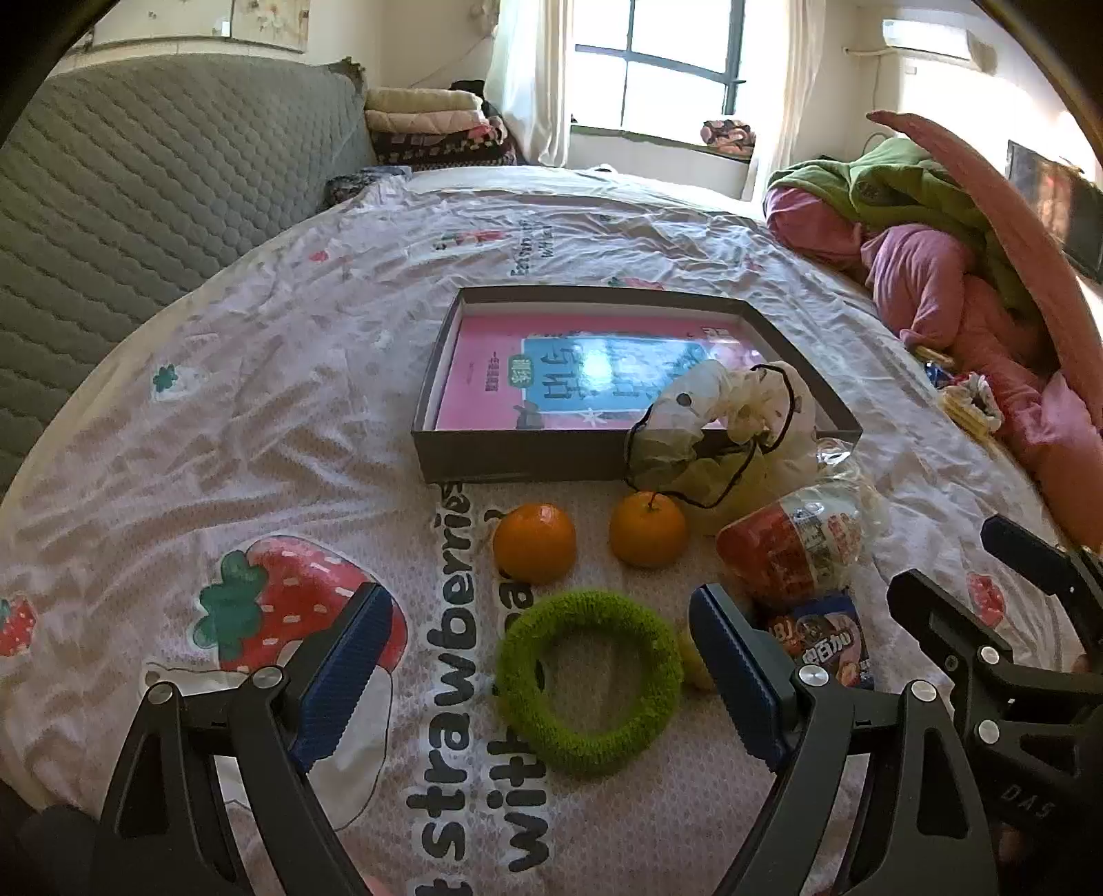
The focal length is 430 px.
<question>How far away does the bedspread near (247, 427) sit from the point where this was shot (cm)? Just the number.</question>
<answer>26.3</answer>
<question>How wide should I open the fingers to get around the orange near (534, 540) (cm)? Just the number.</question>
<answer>3.9</answer>
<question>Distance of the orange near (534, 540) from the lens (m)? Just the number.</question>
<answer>0.194</answer>
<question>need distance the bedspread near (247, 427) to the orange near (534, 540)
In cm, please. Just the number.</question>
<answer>24.0</answer>
